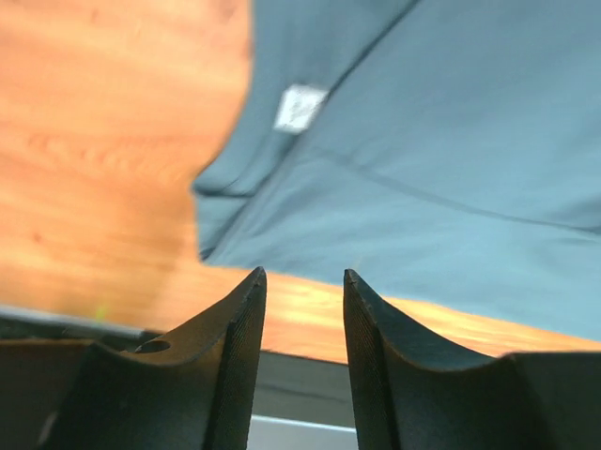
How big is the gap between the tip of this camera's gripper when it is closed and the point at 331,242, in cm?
12.2

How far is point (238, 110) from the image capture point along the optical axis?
0.21 m

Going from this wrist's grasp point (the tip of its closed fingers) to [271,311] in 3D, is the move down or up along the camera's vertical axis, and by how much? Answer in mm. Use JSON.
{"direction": "down", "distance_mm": 52}

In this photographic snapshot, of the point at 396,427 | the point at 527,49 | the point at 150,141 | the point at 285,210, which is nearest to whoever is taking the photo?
the point at 396,427

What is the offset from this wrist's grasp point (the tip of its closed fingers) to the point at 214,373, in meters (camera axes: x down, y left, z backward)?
(0.006, 0.015, 0.084)

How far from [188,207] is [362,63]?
0.473 feet

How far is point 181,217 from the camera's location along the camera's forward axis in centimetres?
25.5

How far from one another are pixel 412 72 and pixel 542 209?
138mm

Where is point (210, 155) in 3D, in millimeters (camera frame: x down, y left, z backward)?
(-45, 59, -227)

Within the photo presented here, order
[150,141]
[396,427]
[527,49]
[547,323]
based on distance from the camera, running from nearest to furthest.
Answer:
[396,427]
[527,49]
[150,141]
[547,323]

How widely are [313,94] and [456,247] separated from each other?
0.511 ft

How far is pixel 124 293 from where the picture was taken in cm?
30.3

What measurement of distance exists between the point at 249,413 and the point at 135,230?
197 mm

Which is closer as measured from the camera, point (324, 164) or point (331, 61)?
point (331, 61)

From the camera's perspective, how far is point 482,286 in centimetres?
29.7

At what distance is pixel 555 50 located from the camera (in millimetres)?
189

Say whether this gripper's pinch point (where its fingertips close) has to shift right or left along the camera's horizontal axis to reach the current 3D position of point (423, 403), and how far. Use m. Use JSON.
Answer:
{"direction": "right", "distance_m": 0.018}

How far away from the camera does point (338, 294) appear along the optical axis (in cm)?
30.3

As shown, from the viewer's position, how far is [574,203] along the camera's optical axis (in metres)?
0.25

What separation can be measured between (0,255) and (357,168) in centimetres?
27.6

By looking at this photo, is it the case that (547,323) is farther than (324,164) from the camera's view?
Yes

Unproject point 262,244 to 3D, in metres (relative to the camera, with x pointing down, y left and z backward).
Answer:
(0.012, 0.033, -0.269)

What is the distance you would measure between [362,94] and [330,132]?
29 mm

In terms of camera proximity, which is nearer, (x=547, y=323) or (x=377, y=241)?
(x=377, y=241)

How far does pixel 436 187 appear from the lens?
24.1cm

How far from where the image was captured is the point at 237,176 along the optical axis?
0.23 m

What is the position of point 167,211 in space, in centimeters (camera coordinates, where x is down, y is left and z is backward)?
(-1.1, 9.6, -25.2)
